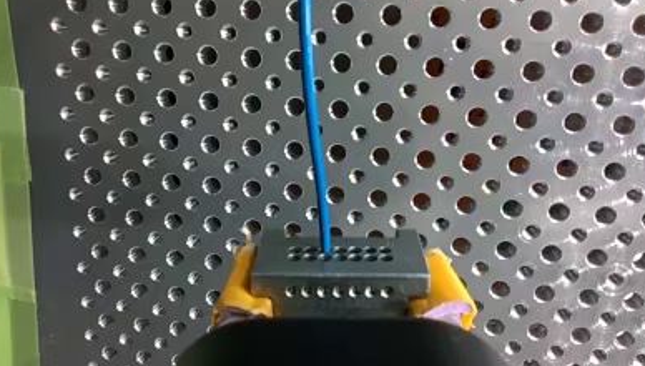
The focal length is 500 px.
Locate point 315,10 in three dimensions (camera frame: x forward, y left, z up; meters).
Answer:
(0.214, 0.003, 0.073)

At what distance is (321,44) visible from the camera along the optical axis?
8.62 inches

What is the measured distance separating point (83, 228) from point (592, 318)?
253mm

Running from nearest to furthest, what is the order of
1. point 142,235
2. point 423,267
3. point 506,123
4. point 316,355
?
point 316,355 → point 423,267 → point 506,123 → point 142,235

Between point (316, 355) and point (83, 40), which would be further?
point (83, 40)

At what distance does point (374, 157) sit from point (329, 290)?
0.126m

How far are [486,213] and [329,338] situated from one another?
0.167 metres

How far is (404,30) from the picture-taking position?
212 millimetres

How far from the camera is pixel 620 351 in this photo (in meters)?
0.235

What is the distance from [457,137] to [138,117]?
0.484 feet

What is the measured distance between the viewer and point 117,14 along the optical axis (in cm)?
22.8

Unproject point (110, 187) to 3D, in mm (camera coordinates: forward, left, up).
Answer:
(250, 104, -2)

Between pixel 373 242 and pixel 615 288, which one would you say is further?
pixel 615 288

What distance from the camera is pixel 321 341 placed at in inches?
3.02

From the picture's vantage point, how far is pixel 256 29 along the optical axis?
220 mm

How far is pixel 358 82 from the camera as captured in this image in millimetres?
220

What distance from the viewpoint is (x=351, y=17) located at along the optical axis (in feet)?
0.713

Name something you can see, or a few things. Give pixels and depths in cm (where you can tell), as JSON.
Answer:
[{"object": "blue cable", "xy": [315, 122]}, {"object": "connector", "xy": [339, 268], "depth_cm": 11.4}]
